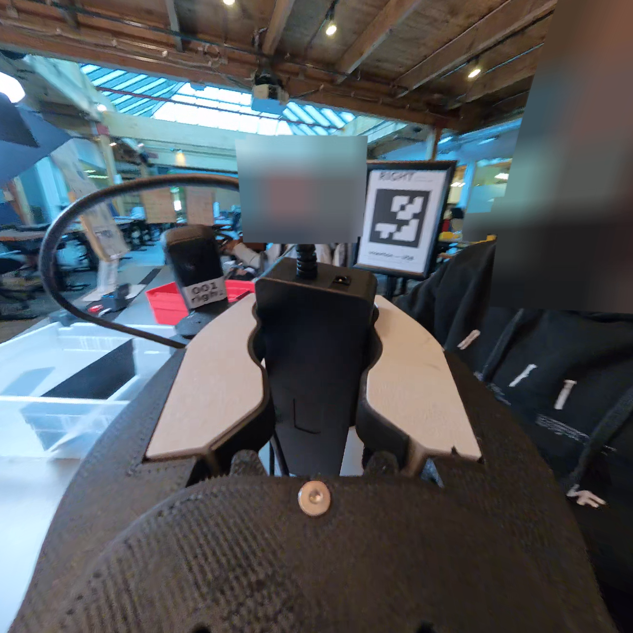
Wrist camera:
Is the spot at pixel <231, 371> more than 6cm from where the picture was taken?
Yes.
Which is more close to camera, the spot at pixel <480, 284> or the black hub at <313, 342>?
That's the black hub at <313, 342>.
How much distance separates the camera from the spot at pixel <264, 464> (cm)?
Roughly 35.0cm.
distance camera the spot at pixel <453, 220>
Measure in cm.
It's about 402.2cm away.
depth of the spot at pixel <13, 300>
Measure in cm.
Maybe 286.8cm.
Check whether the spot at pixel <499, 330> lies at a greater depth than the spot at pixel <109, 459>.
Yes.
